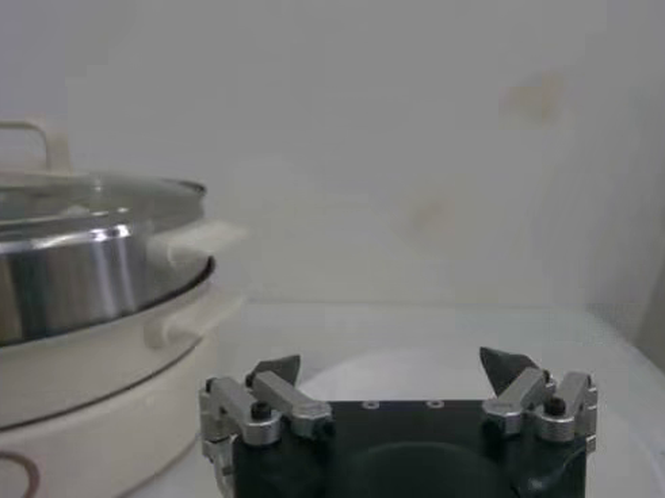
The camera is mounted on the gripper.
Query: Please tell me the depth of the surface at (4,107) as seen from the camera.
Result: The surface at (4,107) sits about 72.7 cm away.
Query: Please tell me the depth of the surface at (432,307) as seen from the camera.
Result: The surface at (432,307) sits about 68.6 cm away.
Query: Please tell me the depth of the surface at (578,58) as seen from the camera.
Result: The surface at (578,58) sits about 58.3 cm away.
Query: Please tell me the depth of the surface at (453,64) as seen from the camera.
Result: The surface at (453,64) sits about 60.9 cm away.
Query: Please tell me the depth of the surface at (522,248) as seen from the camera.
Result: The surface at (522,248) sits about 65.6 cm away.
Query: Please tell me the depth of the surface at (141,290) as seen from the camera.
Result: The surface at (141,290) sits about 32.7 cm away.
